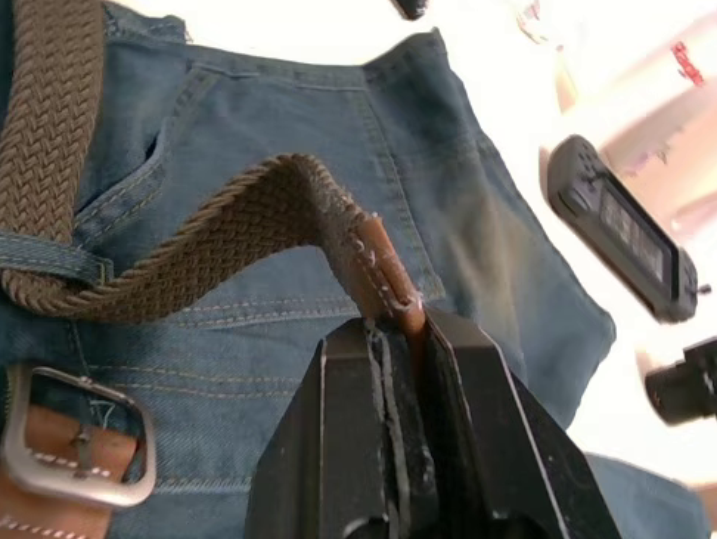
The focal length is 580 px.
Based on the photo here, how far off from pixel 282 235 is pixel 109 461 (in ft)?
0.257

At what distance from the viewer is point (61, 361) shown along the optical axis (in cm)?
17.3

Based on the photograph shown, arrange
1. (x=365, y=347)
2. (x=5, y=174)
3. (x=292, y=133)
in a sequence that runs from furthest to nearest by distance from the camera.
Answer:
1. (x=292, y=133)
2. (x=5, y=174)
3. (x=365, y=347)

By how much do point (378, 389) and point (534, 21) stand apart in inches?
29.18

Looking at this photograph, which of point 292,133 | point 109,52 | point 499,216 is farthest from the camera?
point 499,216

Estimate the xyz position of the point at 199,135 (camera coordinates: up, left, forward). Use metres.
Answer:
(0.061, 0.073, 0.266)

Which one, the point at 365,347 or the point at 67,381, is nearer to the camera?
the point at 365,347

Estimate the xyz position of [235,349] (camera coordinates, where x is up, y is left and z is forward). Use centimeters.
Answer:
(-3.1, 4.9, 22.8)

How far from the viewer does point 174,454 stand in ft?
0.619

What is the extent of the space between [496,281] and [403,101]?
0.129 meters

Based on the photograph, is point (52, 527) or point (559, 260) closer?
point (52, 527)

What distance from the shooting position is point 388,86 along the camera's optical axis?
1.240 feet

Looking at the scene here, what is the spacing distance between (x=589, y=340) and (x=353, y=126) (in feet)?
0.758

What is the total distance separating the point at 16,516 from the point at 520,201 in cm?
41.1

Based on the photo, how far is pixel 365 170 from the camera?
13.56 inches

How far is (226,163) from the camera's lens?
272 mm

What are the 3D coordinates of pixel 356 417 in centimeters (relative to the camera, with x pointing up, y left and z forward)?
(-1.6, 0.0, 6.4)

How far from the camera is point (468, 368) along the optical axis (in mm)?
71

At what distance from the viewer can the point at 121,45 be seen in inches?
9.97

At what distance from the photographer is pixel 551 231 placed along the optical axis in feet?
1.659

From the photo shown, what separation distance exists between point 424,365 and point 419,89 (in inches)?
12.30

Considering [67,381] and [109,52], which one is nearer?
[67,381]

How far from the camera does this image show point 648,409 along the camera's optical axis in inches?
18.55
